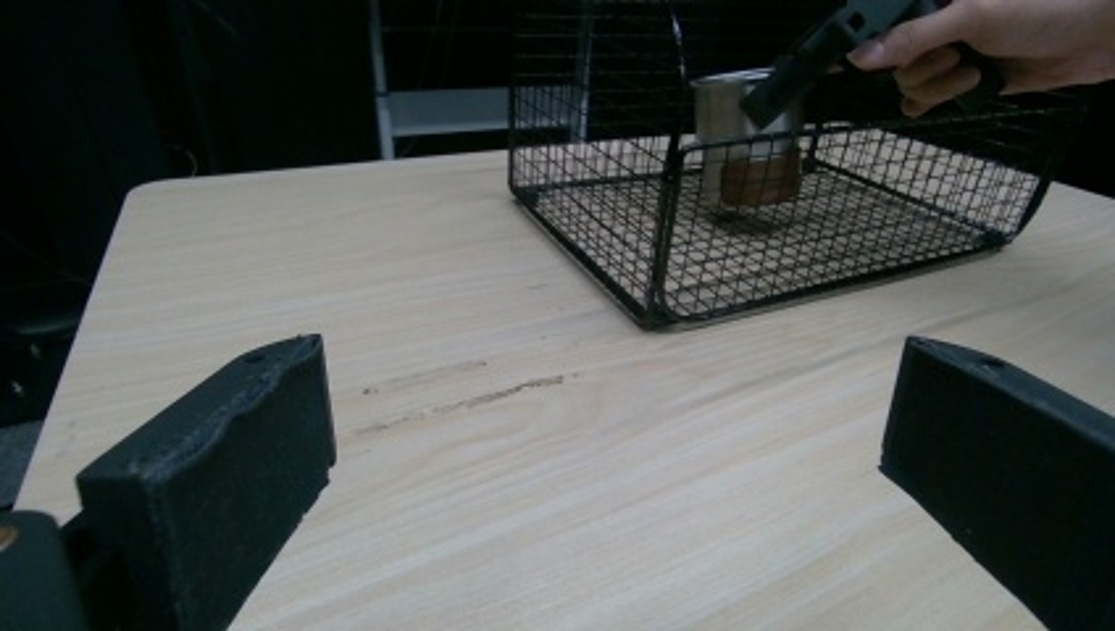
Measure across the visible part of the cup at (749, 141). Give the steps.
Physical span: about 8.7 cm
Edge pixels: (744, 72), (754, 204)
Span in the image = sqrt((754 - 744)^2 + (204 - 72)^2) = 132 px
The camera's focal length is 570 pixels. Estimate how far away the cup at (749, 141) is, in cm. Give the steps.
Depth = focal length * physical span / span in the image = 570 * 8.7 / 132 = 37.6 cm
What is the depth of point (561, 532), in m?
0.20
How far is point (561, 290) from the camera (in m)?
0.34
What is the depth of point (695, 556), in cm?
19.1
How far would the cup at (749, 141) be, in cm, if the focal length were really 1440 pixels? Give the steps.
Depth = focal length * physical span / span in the image = 1440 * 8.7 / 132 = 94.9 cm
